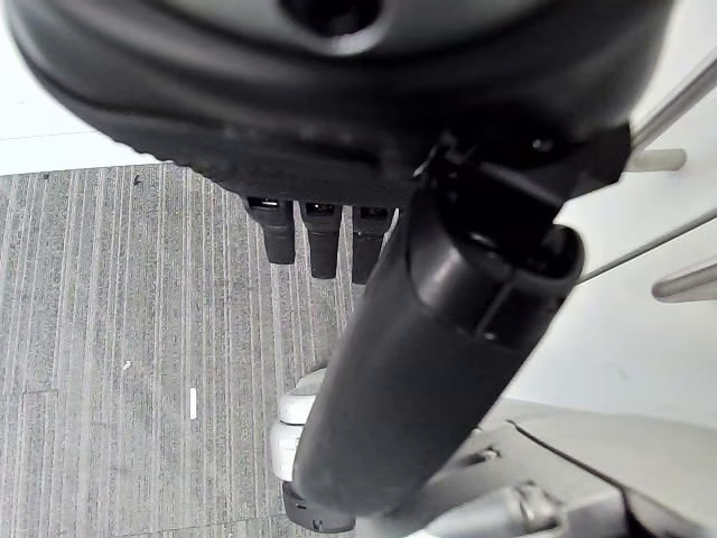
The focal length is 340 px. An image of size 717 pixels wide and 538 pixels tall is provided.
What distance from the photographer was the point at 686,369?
0.421 ft

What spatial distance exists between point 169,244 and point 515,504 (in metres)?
0.73

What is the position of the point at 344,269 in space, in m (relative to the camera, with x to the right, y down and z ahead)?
(-0.059, -0.025, 0.663)

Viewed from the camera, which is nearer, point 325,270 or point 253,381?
point 325,270

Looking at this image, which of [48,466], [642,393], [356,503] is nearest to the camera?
[356,503]

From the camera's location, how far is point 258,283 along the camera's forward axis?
646 millimetres

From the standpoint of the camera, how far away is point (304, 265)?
2.165 feet

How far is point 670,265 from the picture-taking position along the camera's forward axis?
131 mm

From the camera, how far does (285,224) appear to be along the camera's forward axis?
0.417 ft

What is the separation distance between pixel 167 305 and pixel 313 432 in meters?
0.65

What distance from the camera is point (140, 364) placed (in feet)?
1.96

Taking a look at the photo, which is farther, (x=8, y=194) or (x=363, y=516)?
(x=8, y=194)

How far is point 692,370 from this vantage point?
0.13 meters

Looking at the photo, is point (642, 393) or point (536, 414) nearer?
point (536, 414)

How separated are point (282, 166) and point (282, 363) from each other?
594 mm

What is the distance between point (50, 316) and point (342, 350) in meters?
0.79

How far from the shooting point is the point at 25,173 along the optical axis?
2.201ft

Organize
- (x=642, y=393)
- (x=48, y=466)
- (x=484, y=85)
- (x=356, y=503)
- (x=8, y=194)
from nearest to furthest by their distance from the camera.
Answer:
1. (x=484, y=85)
2. (x=356, y=503)
3. (x=642, y=393)
4. (x=48, y=466)
5. (x=8, y=194)

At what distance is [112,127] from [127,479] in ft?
2.31

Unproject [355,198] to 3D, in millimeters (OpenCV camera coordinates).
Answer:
(-4, -18, 73)

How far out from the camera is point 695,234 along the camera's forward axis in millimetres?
121

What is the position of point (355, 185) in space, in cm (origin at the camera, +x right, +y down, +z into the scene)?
(-0.4, -1.9, 6.6)

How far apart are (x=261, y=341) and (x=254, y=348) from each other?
16mm
